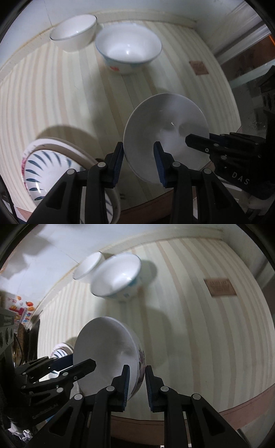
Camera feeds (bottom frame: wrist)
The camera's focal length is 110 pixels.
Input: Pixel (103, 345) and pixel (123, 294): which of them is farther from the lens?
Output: pixel (123, 294)
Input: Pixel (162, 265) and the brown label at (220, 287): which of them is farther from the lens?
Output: pixel (162, 265)
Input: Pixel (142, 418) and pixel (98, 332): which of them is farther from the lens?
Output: pixel (142, 418)
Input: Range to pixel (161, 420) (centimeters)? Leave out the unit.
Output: 16.4
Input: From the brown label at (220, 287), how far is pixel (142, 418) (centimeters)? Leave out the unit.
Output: 32.4
